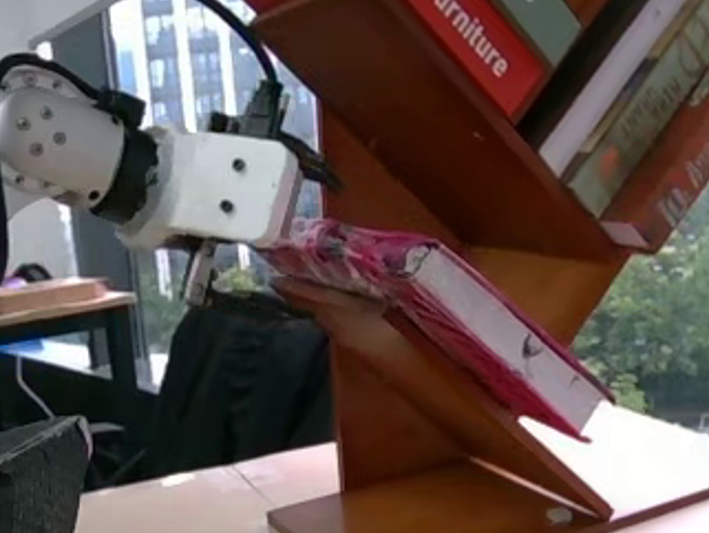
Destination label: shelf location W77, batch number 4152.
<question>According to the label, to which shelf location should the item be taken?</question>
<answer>Shelf location W77.</answer>
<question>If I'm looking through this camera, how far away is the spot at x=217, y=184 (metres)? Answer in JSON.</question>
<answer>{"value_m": 0.390}</answer>
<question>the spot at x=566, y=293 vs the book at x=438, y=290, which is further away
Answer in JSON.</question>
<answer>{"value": "spot at x=566, y=293"}</answer>
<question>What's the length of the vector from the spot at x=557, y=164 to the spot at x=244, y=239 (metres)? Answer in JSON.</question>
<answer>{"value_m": 0.151}</answer>
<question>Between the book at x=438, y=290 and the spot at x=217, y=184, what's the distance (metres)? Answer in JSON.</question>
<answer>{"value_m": 0.109}</answer>
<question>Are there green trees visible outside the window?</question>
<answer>Yes, there are.</answer>
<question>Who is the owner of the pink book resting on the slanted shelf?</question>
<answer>The photo does not show who owns the book.</answer>
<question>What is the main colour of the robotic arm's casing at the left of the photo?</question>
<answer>White.</answer>
